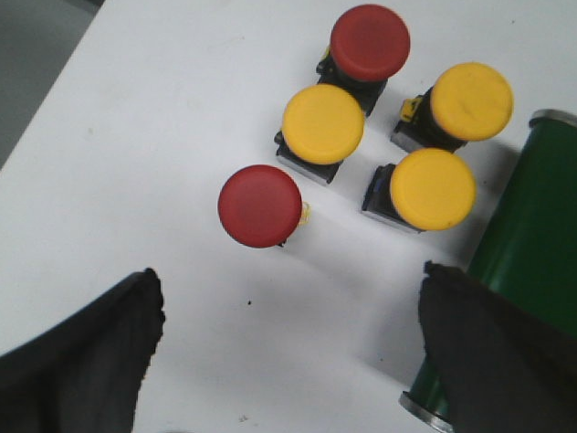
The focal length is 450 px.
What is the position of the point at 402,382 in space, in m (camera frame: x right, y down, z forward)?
(0.067, 0.097, 0.270)

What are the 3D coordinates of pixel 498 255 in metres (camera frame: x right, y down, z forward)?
(0.098, 0.018, 0.210)

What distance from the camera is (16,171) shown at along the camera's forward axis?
275 mm

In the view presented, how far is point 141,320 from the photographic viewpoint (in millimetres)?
107

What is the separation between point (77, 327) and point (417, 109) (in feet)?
0.690

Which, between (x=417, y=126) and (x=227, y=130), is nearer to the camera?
(x=417, y=126)

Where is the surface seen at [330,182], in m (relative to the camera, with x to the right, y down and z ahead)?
(0.025, -0.020, 0.263)

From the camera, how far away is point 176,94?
28.0 centimetres

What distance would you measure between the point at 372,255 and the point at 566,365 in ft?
0.677

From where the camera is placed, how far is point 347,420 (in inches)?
10.56

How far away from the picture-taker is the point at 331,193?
27.8 cm

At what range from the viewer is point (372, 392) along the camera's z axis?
270mm

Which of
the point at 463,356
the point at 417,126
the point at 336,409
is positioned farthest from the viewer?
the point at 336,409

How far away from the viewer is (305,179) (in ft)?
0.914

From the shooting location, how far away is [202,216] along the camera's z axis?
27.5 centimetres

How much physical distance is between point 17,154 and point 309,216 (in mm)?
183

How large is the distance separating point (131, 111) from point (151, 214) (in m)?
0.066

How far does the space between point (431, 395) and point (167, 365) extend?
14.9 cm

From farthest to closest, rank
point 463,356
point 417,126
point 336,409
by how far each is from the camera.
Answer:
point 336,409, point 417,126, point 463,356

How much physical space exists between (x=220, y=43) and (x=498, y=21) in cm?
18.2

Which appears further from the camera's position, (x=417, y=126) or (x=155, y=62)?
(x=155, y=62)

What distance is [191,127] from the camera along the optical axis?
0.279 meters

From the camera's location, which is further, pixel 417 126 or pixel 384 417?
pixel 384 417
